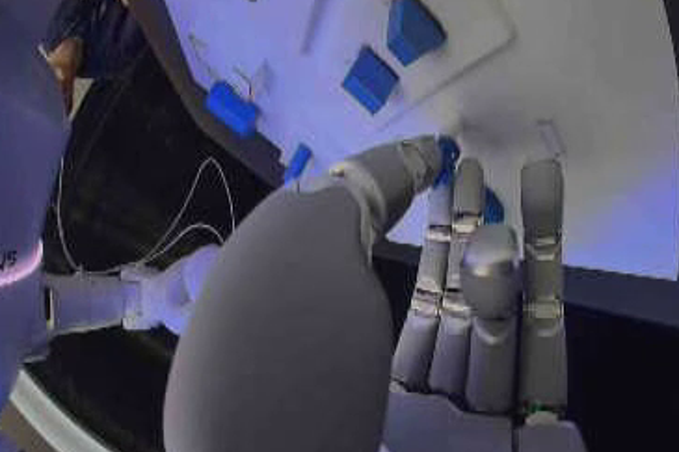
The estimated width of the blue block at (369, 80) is 2.0 cm.
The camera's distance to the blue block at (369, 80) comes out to 10.7 cm.
